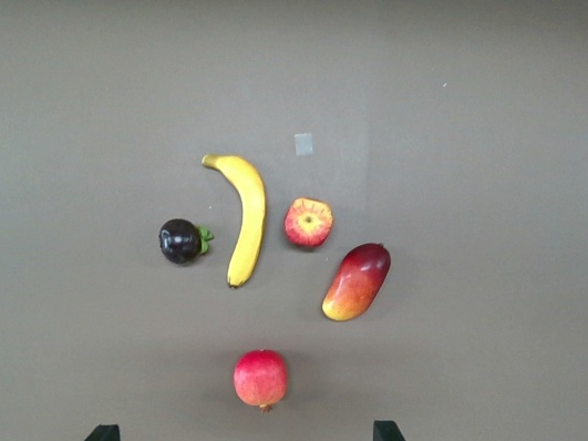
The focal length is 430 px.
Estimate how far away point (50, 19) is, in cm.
60.8
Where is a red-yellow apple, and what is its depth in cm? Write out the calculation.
Location: (308, 224)
Edges: (284, 218), (331, 228)
Size in the image = √((331 − 284)² + (228 − 218)²) = 48 px
True size ≈ 6.2 cm
Depth = focal length × true size ÷ size in the image = 430 × 6.2 ÷ 48 = 55.5 cm
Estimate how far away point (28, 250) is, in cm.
63.6
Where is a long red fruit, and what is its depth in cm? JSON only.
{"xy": [356, 283], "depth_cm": 57.2}
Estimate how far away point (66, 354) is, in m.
0.647
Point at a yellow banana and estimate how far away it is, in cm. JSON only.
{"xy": [247, 216], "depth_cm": 59.4}
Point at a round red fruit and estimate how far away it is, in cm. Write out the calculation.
Location: (260, 378)
Edges: (260, 349), (260, 410)
Size in the image = 410 − 349 = 61 px
True size ≈ 8.4 cm
Depth = focal length × true size ÷ size in the image = 430 × 8.4 ÷ 61 = 59.2 cm
